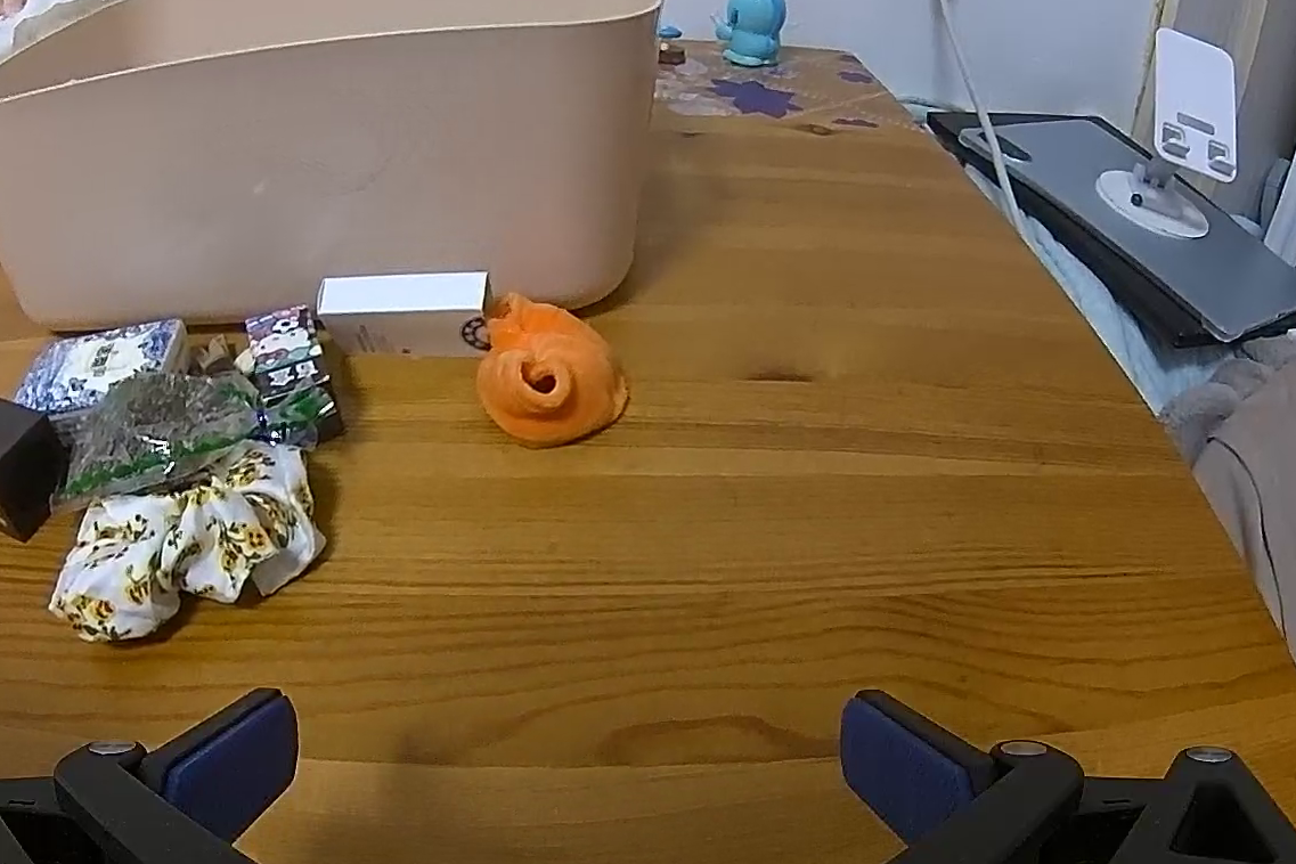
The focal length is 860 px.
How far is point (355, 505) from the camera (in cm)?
25.3
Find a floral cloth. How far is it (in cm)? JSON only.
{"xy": [216, 536], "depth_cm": 21.8}
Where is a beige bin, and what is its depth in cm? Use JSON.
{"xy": [202, 149], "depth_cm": 25.2}
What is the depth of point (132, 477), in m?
0.227
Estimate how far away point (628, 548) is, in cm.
24.1
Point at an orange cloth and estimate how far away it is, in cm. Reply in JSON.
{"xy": [551, 382], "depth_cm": 26.4}
